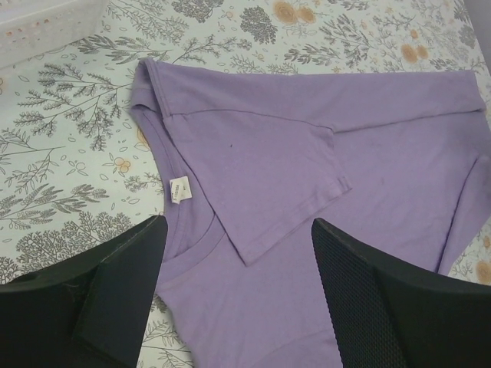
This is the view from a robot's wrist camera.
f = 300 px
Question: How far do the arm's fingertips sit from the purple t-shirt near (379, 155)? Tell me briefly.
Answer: The purple t-shirt near (379, 155) lies roughly 383 millimetres from the fingertips.

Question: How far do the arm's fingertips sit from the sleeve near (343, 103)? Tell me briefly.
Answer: The sleeve near (343, 103) lies roughly 372 millimetres from the fingertips.

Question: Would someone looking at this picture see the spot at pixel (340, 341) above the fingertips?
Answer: No.

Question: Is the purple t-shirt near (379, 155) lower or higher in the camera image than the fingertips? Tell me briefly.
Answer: The purple t-shirt near (379, 155) is higher in the camera image.

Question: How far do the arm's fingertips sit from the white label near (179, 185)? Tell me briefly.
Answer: The white label near (179, 185) lies roughly 190 millimetres from the fingertips.

